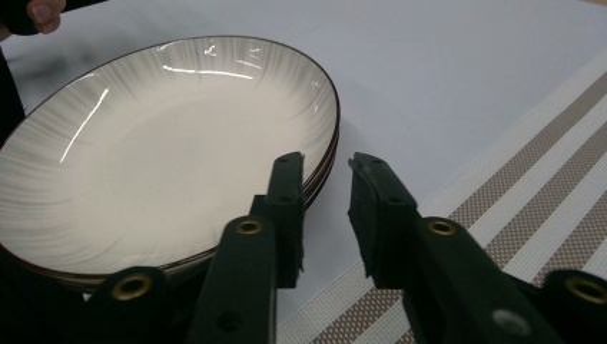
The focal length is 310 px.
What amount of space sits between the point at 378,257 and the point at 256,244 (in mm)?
33

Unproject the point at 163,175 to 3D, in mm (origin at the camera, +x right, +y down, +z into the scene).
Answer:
(-89, 2, 198)

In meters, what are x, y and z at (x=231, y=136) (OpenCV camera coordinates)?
(-0.049, -0.024, 0.214)

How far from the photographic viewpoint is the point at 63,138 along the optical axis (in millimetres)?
202

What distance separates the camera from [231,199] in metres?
0.183

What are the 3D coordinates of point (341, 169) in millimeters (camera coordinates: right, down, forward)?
(24, -1, 197)

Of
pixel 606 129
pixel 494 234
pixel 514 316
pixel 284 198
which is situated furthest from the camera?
pixel 606 129

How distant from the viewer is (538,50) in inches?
10.53

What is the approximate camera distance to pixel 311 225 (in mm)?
172

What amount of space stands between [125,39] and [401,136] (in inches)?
12.36

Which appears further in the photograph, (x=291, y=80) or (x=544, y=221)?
(x=291, y=80)

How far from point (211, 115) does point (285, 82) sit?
0.061 metres

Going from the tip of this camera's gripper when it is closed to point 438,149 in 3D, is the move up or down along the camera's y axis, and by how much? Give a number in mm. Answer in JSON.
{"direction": "up", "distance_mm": 21}

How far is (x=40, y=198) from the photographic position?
7.00 inches

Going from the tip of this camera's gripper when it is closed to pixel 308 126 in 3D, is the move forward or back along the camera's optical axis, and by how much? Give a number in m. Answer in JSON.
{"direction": "forward", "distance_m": 0.079}

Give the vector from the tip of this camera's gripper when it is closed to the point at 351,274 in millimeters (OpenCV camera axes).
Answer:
(15, 44, 39)

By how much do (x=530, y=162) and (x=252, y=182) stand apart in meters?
0.169

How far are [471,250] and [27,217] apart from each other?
0.209 metres

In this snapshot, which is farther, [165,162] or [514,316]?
[165,162]

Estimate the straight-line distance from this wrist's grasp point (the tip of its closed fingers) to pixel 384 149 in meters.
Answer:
0.106

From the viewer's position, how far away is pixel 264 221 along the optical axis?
0.072m

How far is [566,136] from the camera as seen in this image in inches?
7.85

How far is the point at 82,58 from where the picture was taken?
1.030ft

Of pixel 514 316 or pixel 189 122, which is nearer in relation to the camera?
pixel 514 316

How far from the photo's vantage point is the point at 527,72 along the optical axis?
0.249 m

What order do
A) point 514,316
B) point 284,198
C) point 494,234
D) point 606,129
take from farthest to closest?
1. point 606,129
2. point 494,234
3. point 284,198
4. point 514,316

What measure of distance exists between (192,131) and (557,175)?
0.233 m
